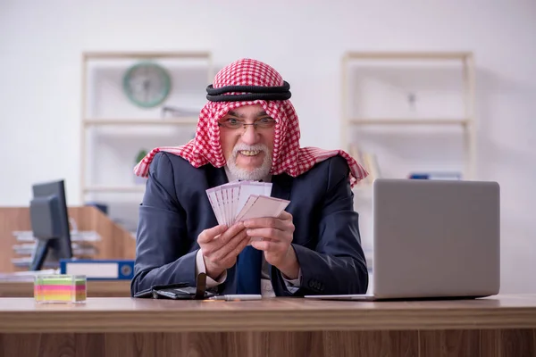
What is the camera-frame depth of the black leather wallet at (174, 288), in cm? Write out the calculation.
Opposite edges: (132, 296), (206, 276)
Real span parallel to the image plane ≈ 18.2 cm
Span in pixels = sqrt((206 - 132)^2 + (296 - 276)^2) = 77 px
Focal length ≈ 780 px
Depth = focal length * real span / span in pixels = 780 * 18.2 / 77 = 184.4 cm
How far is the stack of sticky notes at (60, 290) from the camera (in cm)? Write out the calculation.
Opposite edges: (33, 288), (86, 288)
Real span parallel to the image plane ≈ 10.4 cm
Span in pixels = 86 - 33 = 53 px
Depth = focal length * real span / span in pixels = 780 * 10.4 / 53 = 153.1 cm
